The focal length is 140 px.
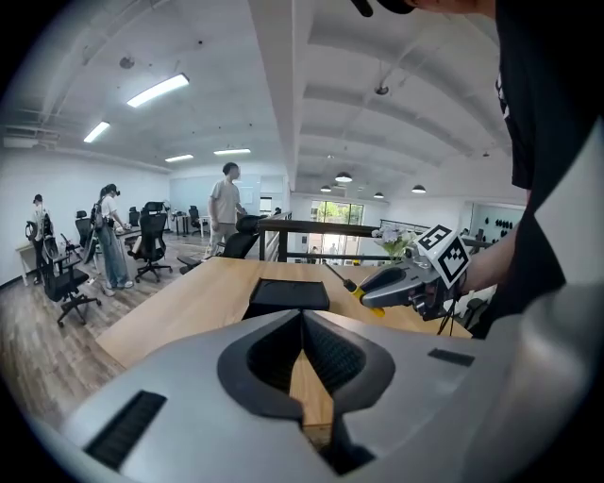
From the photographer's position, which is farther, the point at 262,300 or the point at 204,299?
the point at 204,299

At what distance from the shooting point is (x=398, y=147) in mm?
3588

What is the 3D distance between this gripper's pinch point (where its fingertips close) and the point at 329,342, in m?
0.038

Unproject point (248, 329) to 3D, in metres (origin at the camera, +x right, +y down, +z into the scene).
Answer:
(-0.030, 0.050, 0.070)

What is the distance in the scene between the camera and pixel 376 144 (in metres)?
3.740

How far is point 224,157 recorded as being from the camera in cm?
464.5

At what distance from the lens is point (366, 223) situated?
6.440 meters

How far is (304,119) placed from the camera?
3.090 metres

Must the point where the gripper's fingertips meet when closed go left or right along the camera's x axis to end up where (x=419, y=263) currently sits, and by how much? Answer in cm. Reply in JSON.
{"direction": "right", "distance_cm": 18.9}

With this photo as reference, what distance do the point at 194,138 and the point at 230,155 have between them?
4.811ft

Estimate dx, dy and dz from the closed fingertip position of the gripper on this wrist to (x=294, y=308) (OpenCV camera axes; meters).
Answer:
(-0.029, 0.147, 0.296)

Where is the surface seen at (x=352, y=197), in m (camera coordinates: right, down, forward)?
(2.378, -2.079, 6.356)

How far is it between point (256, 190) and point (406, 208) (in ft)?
21.807

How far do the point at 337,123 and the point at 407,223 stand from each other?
16.845ft

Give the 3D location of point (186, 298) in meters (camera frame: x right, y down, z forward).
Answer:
(-0.448, 0.222, 0.443)

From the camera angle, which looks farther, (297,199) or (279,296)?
(297,199)

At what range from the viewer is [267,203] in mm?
5608

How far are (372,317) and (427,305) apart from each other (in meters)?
0.307

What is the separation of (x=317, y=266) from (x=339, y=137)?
14.633ft

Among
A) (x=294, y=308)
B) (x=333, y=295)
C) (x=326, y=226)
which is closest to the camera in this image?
(x=294, y=308)

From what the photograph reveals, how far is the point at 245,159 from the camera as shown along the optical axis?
188.88 inches

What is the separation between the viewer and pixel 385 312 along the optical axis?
46.6cm

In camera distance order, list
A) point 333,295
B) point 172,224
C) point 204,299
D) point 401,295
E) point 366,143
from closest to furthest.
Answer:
point 401,295, point 204,299, point 333,295, point 366,143, point 172,224

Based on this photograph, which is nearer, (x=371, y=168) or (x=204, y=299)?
(x=204, y=299)

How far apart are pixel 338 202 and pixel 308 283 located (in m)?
6.376

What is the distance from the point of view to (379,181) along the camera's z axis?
586.2 centimetres

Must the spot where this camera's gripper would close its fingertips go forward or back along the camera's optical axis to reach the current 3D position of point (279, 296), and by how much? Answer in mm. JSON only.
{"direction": "forward", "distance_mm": 332}
